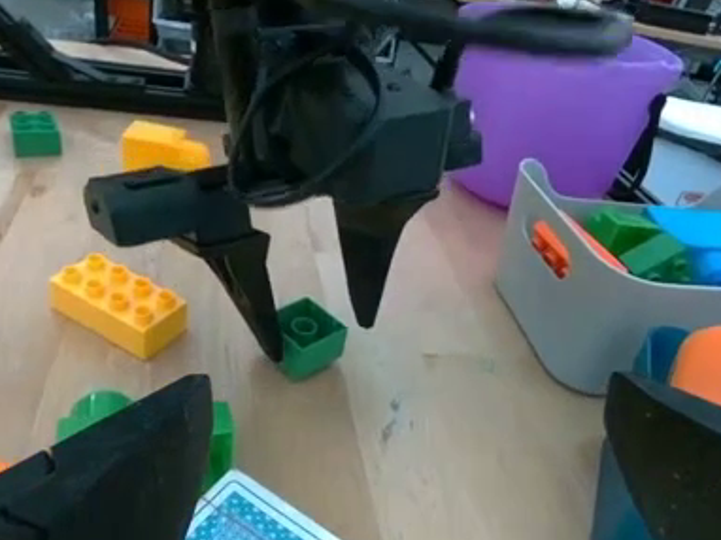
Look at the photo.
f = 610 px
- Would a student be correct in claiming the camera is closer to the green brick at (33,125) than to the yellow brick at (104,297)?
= no
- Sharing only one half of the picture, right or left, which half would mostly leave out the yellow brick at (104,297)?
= right
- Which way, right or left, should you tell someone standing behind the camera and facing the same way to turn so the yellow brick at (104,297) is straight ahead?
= left
